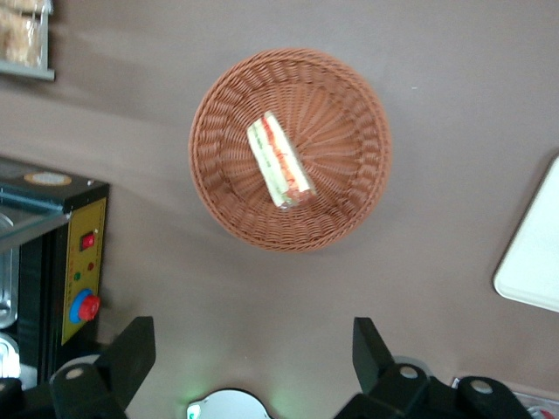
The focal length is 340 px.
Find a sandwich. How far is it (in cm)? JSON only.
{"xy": [277, 159], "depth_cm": 45.7}
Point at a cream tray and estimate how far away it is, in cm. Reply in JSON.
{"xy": [532, 254], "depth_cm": 56.4}
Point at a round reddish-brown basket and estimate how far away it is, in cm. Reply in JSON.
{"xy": [350, 122], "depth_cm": 51.2}
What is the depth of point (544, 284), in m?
0.577
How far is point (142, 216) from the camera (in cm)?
58.5
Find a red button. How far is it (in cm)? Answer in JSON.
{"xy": [89, 307], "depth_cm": 55.9}
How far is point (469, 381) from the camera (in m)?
0.099
